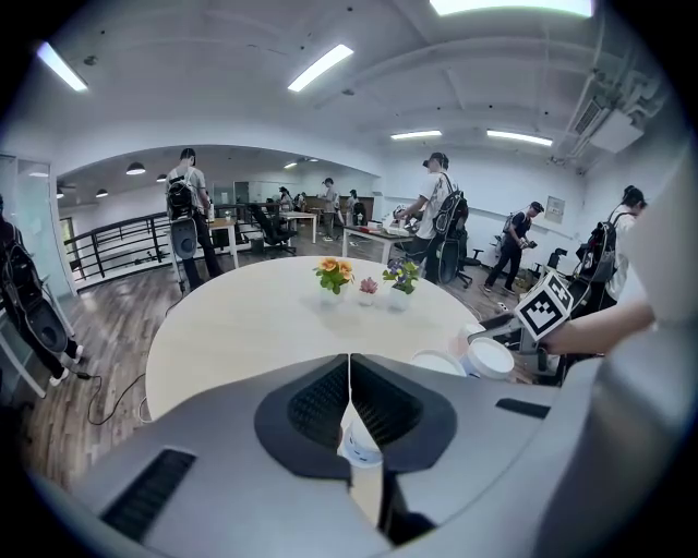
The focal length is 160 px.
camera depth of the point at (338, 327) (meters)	0.40
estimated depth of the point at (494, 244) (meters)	3.05
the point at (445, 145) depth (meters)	3.32
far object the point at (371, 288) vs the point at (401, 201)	point at (401, 201)
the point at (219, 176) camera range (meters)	3.23
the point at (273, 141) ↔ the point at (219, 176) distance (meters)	1.87
